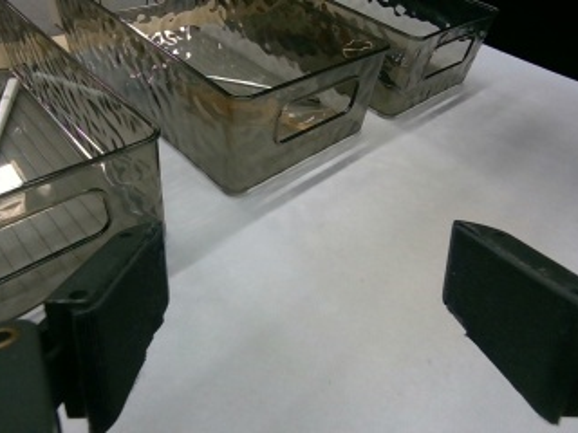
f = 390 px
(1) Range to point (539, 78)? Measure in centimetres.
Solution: 49.2 cm
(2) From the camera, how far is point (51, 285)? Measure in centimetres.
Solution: 19.1 cm
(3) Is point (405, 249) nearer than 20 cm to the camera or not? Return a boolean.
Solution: false
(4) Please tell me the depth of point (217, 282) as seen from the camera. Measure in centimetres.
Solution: 22.3 cm
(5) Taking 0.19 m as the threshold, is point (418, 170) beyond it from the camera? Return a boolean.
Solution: true
